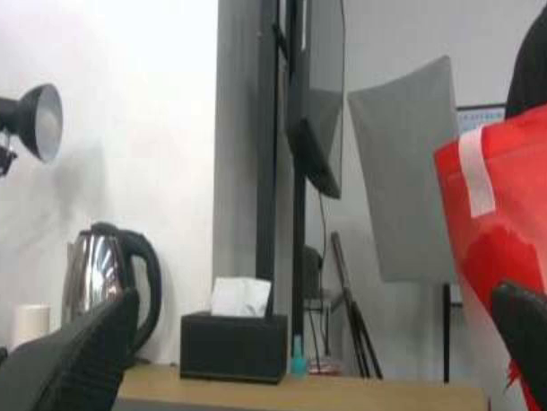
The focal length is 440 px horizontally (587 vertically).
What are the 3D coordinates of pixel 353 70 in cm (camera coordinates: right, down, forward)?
(61.1, -75.7, 336.3)

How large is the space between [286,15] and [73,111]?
0.562 meters

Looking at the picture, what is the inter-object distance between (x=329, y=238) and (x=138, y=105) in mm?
2276

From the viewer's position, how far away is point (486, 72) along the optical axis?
10.220 feet

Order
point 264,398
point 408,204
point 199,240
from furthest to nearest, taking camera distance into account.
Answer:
point 408,204, point 199,240, point 264,398

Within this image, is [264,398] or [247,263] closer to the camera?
[264,398]

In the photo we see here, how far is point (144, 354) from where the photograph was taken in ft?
3.300

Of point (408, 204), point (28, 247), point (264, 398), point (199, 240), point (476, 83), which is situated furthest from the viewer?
point (476, 83)

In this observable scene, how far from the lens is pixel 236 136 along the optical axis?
3.693 ft

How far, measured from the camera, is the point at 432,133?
167.3 centimetres

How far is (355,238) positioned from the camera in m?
3.239

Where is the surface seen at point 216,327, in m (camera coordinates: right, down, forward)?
(-0.110, 0.181, 0.850)

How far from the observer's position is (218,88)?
1.032 meters

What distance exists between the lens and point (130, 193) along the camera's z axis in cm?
104.0

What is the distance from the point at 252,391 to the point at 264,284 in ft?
0.605

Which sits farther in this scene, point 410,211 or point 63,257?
point 410,211

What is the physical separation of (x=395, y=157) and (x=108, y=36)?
1167mm

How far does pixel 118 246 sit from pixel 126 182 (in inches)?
6.11

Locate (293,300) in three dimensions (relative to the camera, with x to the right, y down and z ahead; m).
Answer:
(0.072, 0.246, 1.491)

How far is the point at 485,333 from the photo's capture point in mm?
407

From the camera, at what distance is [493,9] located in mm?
3146

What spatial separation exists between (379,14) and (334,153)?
84.83 inches

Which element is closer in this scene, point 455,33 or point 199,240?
point 199,240
